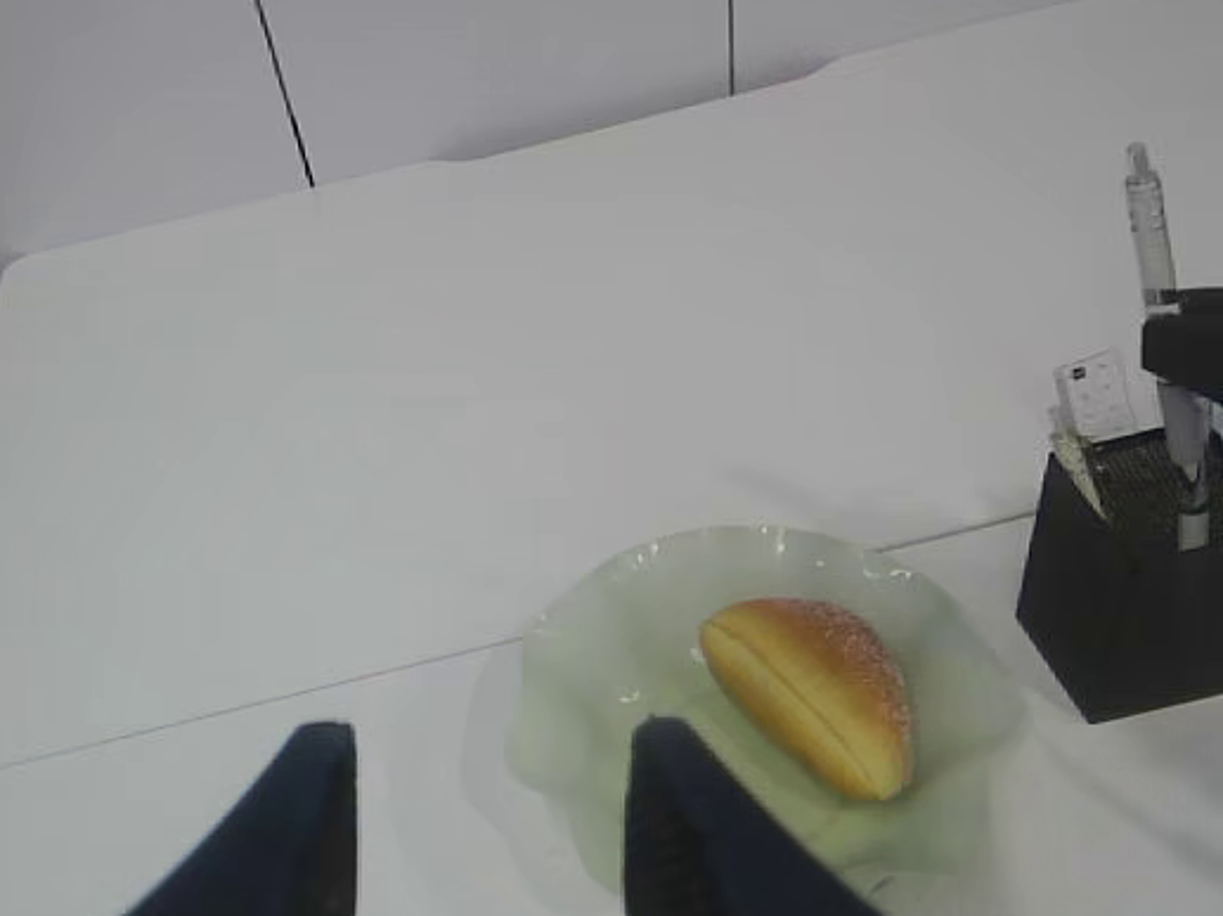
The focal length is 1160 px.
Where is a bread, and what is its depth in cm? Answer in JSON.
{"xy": [805, 666], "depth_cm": 51.6}
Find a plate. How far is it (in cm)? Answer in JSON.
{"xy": [611, 654], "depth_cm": 58.3}
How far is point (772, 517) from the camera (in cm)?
67.1
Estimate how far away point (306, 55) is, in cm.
99.1
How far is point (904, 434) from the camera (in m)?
0.701
